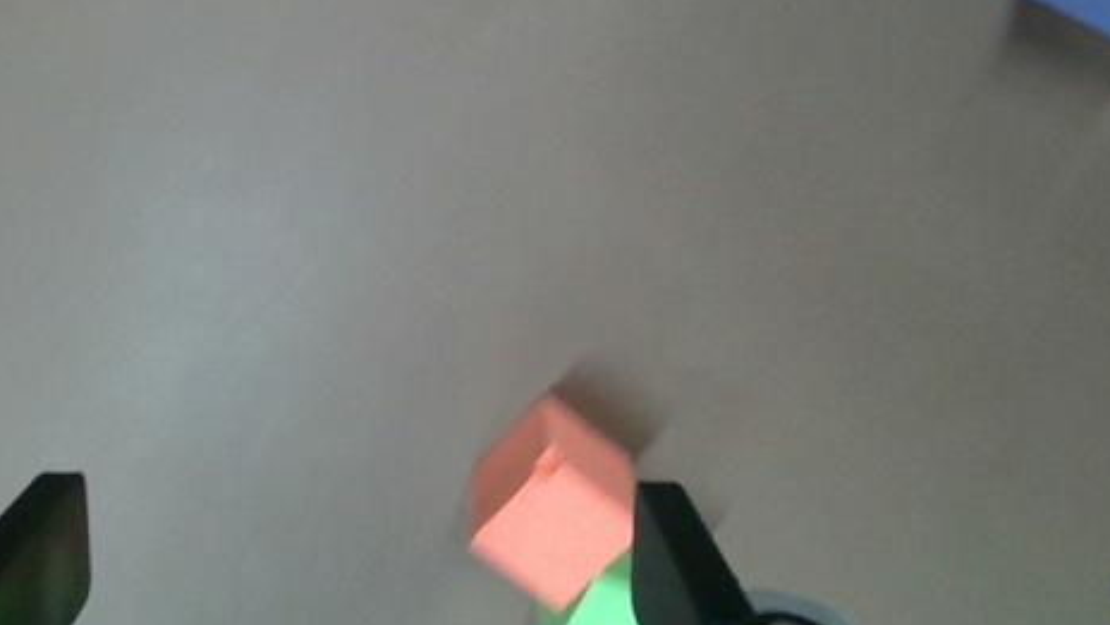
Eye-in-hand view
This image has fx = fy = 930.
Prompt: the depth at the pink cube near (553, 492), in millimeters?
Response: 432

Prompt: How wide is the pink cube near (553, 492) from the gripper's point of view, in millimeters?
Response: 82

